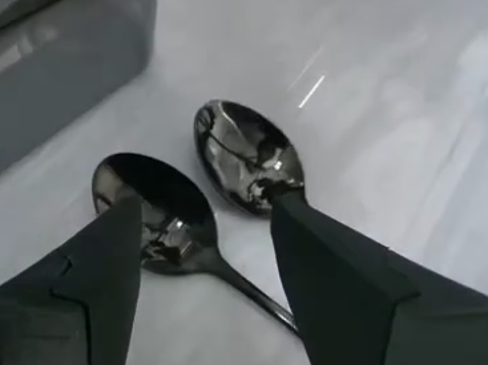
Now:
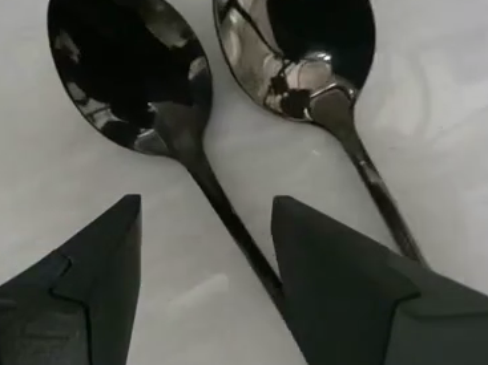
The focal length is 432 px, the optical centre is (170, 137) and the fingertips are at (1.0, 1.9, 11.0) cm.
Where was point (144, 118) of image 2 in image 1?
[174, 253]
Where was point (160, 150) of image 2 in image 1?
[192, 269]
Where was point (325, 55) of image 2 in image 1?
[279, 164]
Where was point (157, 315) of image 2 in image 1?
out of view
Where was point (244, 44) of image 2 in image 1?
[225, 171]
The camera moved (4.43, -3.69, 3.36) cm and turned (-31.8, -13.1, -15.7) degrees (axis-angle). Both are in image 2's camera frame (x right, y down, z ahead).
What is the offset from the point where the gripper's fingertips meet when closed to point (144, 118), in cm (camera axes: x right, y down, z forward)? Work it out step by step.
In image 1: (174, 253)
Lens distortion: small
With the camera's turn undone = (174, 253) rotated by (31.8, 13.1, 15.7) degrees = (278, 20)
Shift in x = 278 − 144 = 134 px
Pixels from centre = 278 − 170 = 108 px
Depth = (focal length × move right − pixels from centre × move ahead) / shift = (432 × 4.43 − 108 × 3.36) / 134 = (1913.76 − 362.88) / 134 = 1550.88 / 134 = 11.6 cm
Right of the camera = (x − centre x) × depth / focal length = (144 − 170) × 11.6 / 432 = -0.7 cm
Down from the camera = (y − centre y) × depth / focal length = (118 − 137) × 11.6 / 432 = -0.5 cm
From the fingertips = (right, down, depth) − fingertips = (-0.7, -0.5, 11.6) − (1.0, 1.9, 11.0) = (-1.7, -2.4, 0.6) cm
Would closing now pinch that exact spot? no
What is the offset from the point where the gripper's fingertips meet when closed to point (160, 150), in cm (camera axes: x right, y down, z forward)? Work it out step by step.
In image 1: (192, 269)
Lens distortion: small
With the camera's turn undone = (192, 269) rotated by (31.8, 13.1, 15.7) degrees = (290, 41)
Shift in x = 290 − 160 = 130 px
Pixels from centre = 290 − 170 = 120 px
Depth = (focal length × move right − pixels from centre × move ahead) / shift = (432 × 4.43 − 120 × 3.36) / 130 = (1913.76 − 403.2) / 130 = 1510.56 / 130 = 11.6 cm
Right of the camera = (x − centre x) × depth / focal length = (160 − 170) × 11.6 / 432 = -0.3 cm
Down from the camera = (y − centre y) × depth / focal length = (150 − 137) × 11.6 / 432 = 0.3 cm
From the fingertips = (right, down, depth) − fingertips = (-0.3, 0.3, 11.6) − (1.0, 1.9, 11.0) = (-1.3, -1.6, 0.6) cm
Would closing now pinch that exact spot? maybe
